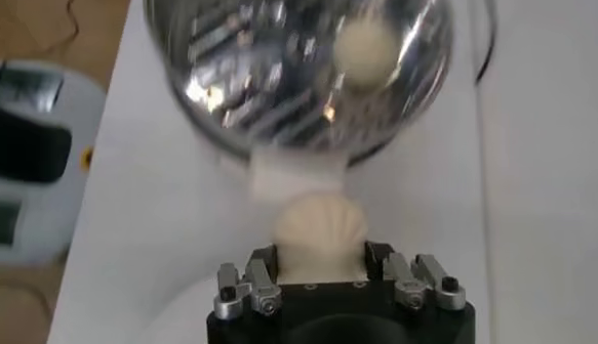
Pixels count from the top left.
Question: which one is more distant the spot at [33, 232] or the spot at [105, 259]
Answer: the spot at [33, 232]

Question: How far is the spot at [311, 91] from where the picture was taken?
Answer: 375 millimetres

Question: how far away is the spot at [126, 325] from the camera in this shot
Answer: 419 millimetres

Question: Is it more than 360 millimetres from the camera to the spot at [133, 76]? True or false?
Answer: true

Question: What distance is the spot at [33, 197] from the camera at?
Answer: 860 millimetres

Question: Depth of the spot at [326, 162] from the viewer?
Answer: 303 millimetres

